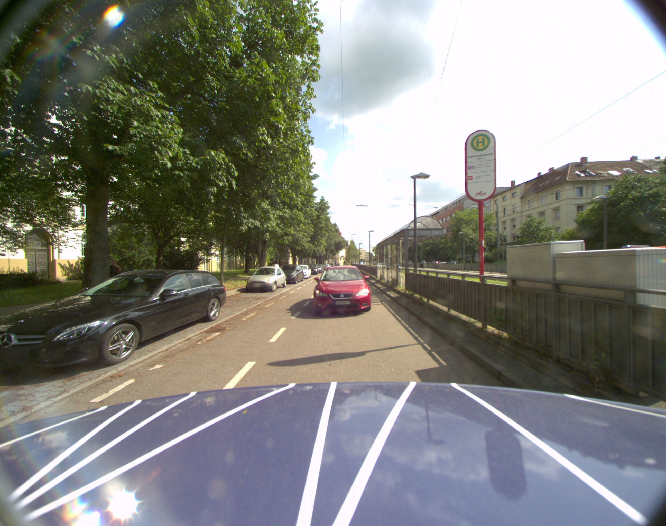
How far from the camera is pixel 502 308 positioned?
3.60 meters

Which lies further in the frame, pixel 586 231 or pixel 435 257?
pixel 435 257

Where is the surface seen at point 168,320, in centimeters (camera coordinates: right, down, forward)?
(-345, 114, 486)

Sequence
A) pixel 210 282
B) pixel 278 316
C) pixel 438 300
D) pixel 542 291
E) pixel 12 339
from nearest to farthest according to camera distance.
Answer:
1. pixel 542 291
2. pixel 12 339
3. pixel 438 300
4. pixel 210 282
5. pixel 278 316

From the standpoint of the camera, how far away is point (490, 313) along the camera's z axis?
154 inches

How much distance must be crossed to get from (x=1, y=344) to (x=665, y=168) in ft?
185

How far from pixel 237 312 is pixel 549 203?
5931 centimetres

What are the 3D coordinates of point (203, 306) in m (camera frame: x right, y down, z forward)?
(-3.41, 1.06, 6.09)

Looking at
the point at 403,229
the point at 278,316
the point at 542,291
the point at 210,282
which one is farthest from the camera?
the point at 403,229

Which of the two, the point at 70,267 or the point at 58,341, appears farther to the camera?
the point at 70,267

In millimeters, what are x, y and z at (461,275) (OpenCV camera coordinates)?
(12584, 965, 23132)

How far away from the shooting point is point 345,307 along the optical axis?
6.85 meters

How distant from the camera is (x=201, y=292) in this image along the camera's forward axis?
20.3ft

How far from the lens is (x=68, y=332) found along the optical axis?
3359 millimetres

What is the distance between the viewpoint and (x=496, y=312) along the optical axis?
3762mm

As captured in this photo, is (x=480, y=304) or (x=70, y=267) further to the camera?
(x=70, y=267)

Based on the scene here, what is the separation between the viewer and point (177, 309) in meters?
5.17

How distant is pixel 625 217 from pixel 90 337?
108 feet

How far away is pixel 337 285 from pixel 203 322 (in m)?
3.99

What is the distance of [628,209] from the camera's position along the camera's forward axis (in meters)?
20.1

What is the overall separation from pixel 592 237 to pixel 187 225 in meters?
37.9

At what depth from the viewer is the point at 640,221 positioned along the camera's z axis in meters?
19.6

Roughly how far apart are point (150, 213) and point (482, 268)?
51.2 ft
